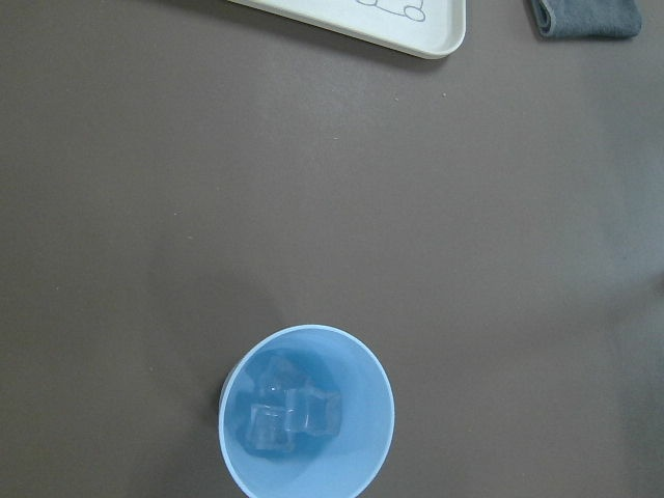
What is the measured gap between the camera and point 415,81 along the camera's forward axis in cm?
35.9

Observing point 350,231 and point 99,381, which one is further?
point 350,231

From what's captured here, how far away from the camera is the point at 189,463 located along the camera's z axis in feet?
0.845

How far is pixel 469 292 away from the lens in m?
0.339

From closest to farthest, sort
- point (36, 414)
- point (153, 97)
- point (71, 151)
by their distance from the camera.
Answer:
point (36, 414) → point (71, 151) → point (153, 97)

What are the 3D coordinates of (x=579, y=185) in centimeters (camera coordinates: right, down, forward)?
(20.2, -5.5, 39.5)

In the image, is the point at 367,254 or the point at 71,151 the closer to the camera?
the point at 71,151

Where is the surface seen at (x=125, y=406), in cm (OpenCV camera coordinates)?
(-10.9, 8.1, 25.3)

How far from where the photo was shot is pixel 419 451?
30.2 cm

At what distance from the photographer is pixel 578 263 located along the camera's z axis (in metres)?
0.377

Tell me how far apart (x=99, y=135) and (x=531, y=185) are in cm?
30.7

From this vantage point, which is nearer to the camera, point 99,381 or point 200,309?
point 99,381

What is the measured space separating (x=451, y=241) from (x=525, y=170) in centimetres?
9.4

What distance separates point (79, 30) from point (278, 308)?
20.2 cm

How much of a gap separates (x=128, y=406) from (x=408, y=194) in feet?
0.715

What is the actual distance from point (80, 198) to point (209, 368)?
118 mm

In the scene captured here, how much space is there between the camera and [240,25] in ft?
1.048

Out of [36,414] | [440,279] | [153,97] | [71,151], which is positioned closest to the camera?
[36,414]

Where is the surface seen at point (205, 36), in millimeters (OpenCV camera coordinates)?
(-81, -138, 309)

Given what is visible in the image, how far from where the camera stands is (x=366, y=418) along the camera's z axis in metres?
0.232

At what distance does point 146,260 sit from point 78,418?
88mm

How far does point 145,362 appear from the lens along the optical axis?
10.25 inches

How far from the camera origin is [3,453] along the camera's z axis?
231 millimetres
